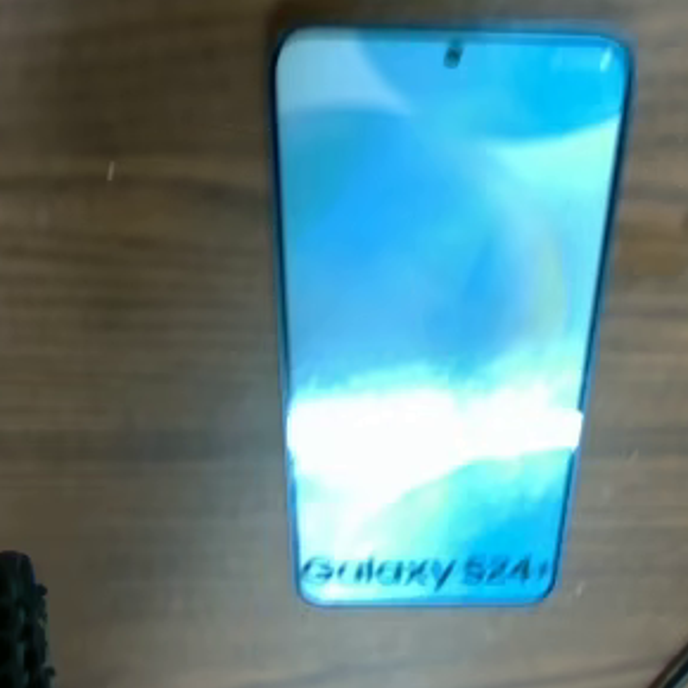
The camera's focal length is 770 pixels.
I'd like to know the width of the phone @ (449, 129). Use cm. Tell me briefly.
Around 7.4 cm, I'd say.

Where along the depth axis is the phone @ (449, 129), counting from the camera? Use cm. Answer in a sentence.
The phone @ (449, 129) sits about 16.2 cm away.

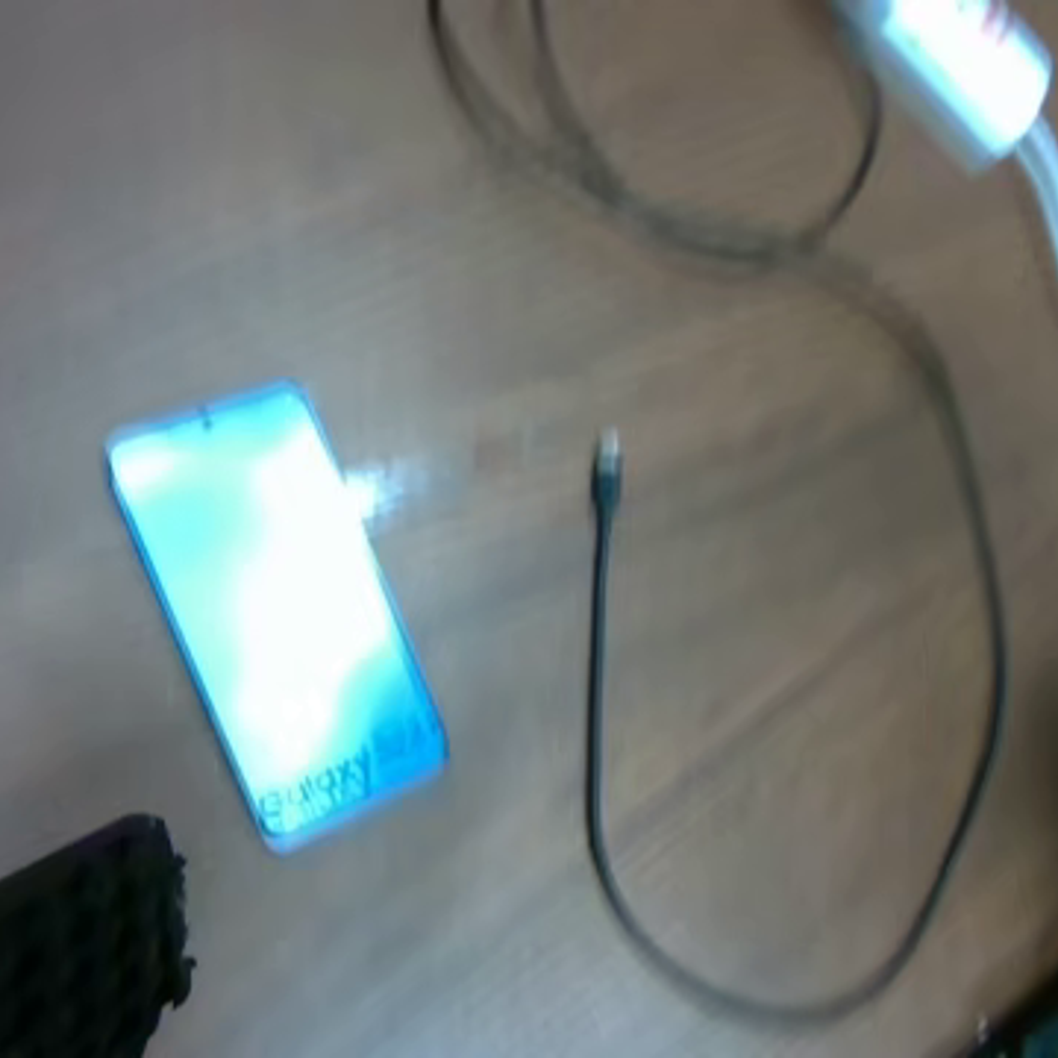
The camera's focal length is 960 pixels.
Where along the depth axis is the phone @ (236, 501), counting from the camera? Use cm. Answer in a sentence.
The phone @ (236, 501) sits about 35.7 cm away.

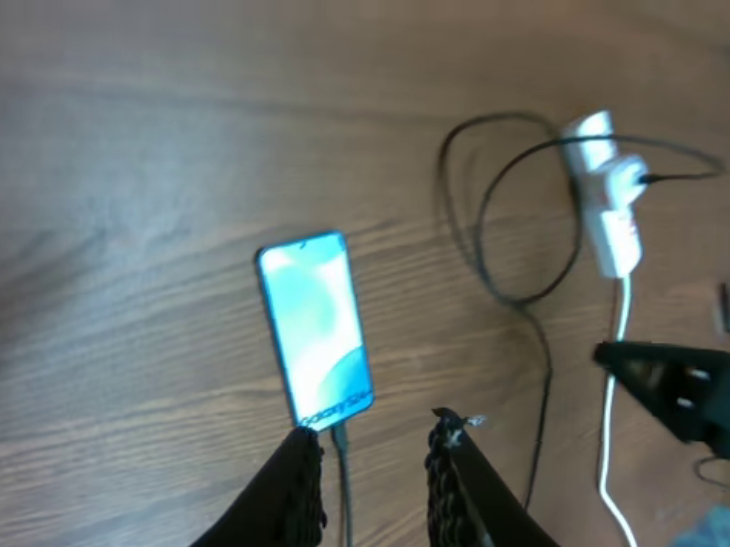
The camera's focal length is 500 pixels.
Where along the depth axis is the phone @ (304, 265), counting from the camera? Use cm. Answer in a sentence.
The phone @ (304, 265) sits about 38.8 cm away.

